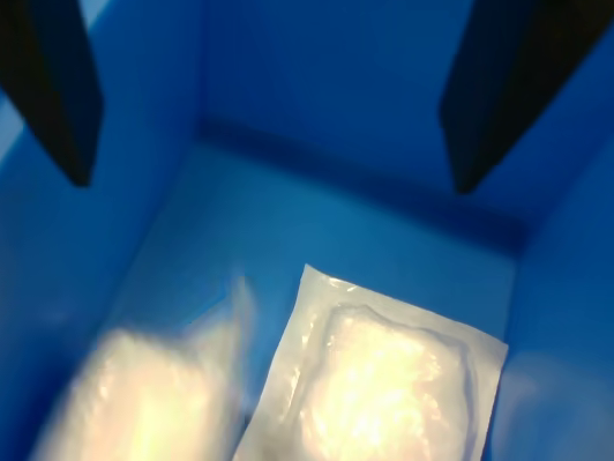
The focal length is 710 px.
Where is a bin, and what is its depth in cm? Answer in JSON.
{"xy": [274, 44], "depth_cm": 24.1}
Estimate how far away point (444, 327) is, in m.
0.234
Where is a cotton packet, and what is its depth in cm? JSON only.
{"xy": [376, 377], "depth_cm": 19.9}
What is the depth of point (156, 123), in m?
0.225
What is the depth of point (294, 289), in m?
0.250
